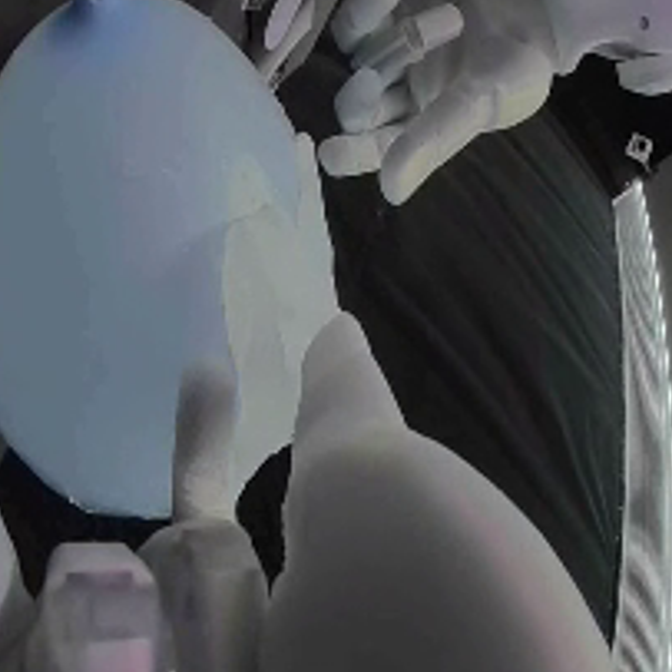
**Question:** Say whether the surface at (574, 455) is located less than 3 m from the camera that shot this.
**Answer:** yes

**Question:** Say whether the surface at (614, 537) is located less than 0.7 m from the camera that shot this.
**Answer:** no

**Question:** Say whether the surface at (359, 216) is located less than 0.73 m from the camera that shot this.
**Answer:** no

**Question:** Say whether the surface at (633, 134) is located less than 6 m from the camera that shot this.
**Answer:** yes

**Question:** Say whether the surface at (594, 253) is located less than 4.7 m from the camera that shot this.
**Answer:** yes

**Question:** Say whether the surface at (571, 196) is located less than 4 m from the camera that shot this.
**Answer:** yes

